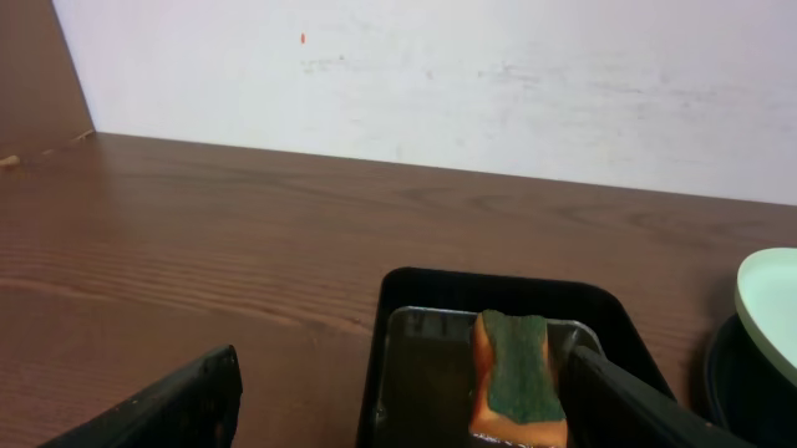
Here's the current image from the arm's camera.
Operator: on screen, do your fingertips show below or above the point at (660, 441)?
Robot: Above.
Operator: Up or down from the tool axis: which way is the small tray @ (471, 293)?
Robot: Down.
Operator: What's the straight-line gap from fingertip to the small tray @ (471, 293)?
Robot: 24.5 centimeters.
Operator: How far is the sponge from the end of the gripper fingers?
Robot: 17.7 centimeters.
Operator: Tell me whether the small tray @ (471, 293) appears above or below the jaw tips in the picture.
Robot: Above.
